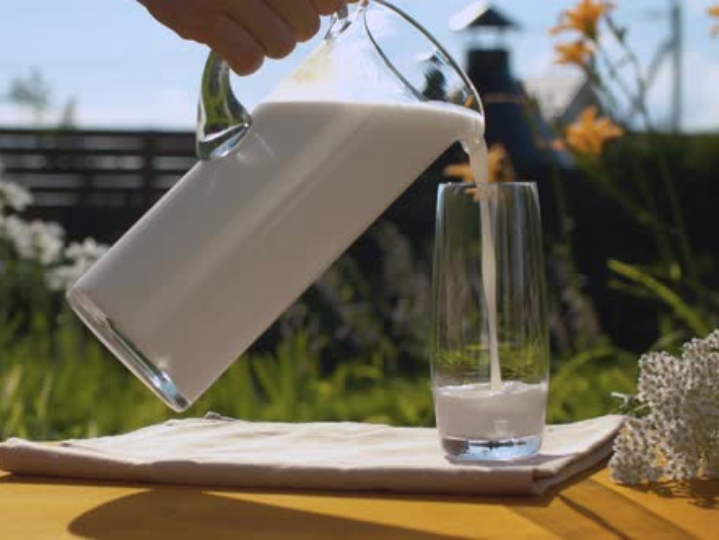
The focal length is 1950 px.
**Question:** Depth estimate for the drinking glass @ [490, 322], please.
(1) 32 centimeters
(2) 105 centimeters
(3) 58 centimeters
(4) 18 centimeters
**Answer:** (2) 105 centimeters

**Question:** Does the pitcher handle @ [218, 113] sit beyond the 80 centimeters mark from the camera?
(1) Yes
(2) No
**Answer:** (1) Yes

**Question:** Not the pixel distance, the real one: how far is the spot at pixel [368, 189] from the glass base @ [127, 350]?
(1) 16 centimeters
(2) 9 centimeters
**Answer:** (1) 16 centimeters

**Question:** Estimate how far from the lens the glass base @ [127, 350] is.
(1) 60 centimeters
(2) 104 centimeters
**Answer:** (2) 104 centimeters

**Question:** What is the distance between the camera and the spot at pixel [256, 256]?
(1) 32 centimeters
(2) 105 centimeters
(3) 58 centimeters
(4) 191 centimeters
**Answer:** (2) 105 centimeters

